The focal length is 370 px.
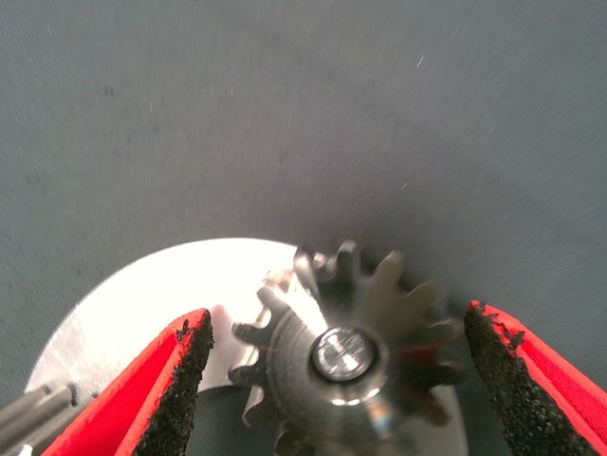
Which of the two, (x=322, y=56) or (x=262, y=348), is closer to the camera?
(x=262, y=348)

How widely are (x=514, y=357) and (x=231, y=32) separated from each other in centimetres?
11.8

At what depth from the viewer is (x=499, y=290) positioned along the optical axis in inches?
4.48

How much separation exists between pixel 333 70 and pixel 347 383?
0.090 m

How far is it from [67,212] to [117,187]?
1.9cm

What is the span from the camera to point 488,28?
0.372 ft

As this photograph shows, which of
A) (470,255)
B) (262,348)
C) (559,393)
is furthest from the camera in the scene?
(470,255)

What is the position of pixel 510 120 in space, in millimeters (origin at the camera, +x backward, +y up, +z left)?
(-113, 32, -63)

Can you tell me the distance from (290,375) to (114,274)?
0.072m

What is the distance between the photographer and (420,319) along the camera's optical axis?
3.24 inches

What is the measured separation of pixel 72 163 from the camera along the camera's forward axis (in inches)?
4.63

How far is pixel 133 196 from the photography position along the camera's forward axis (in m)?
0.117

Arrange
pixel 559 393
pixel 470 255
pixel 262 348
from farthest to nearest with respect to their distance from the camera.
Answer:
pixel 470 255 → pixel 262 348 → pixel 559 393

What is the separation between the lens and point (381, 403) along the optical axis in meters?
0.079

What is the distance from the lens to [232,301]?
0.108m

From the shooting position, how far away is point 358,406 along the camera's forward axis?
79 millimetres

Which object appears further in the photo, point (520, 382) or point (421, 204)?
point (421, 204)

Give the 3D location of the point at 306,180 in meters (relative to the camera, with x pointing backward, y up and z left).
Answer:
(-0.115, 0.013, 0.001)

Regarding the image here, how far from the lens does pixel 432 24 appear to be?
0.373 feet

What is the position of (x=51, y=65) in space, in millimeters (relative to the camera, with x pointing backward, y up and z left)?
(-117, 51, 84)

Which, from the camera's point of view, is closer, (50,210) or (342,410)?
(342,410)

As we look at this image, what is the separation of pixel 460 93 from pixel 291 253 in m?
0.072
